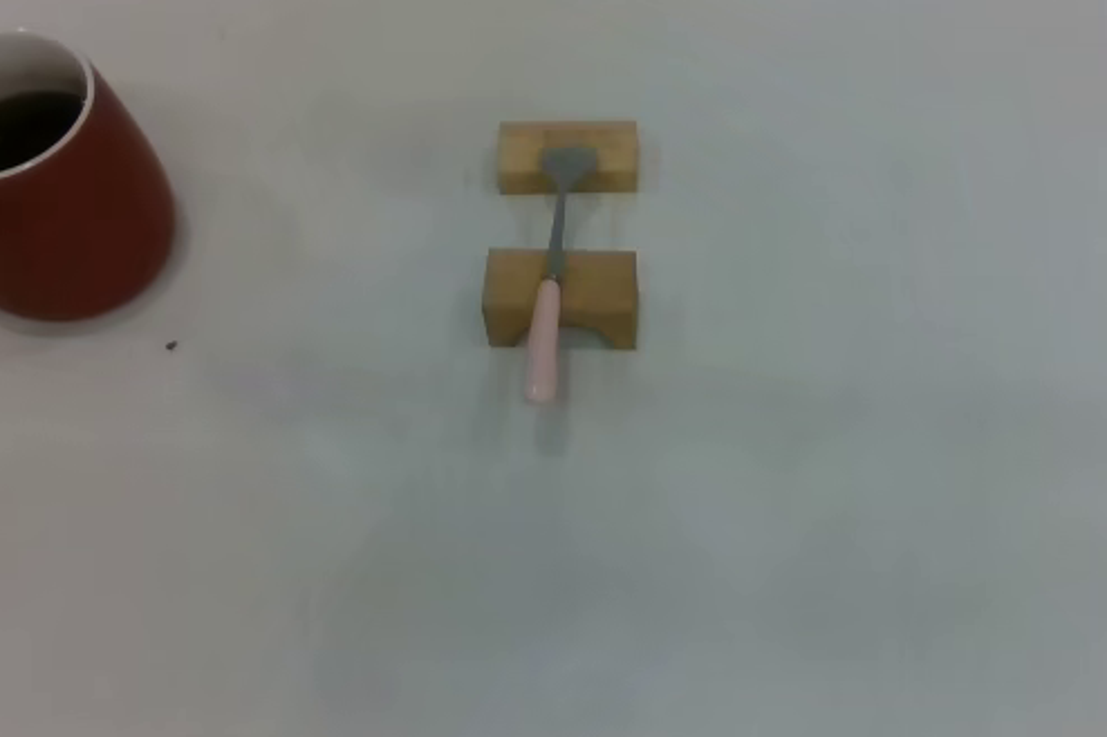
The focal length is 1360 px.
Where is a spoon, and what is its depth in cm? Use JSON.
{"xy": [547, 303], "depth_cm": 53.0}
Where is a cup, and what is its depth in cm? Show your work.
Location: (59, 211)
Edge pixels: (63, 45), (63, 321)
Size in the image = 321 - 45 = 276 px
True size ~ 10.8 cm
Distance = focal length * true size / size in the image = 1360 * 10.8 / 276 = 53.2 cm
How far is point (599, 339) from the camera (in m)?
0.567
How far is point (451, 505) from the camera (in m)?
0.528
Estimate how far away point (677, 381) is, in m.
0.557
